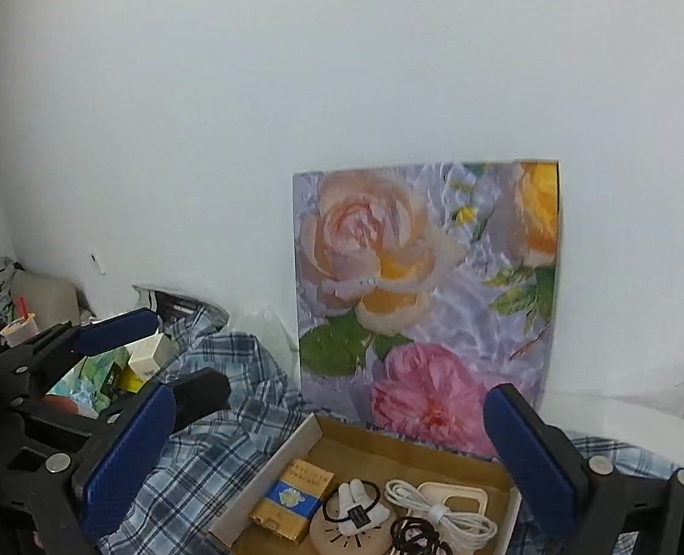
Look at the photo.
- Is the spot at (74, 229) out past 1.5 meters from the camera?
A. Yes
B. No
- B
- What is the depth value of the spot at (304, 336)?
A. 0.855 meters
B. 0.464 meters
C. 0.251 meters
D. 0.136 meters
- B
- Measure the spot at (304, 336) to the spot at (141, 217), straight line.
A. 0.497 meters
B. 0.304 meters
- A
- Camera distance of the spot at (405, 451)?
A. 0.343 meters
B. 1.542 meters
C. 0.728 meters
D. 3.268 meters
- A
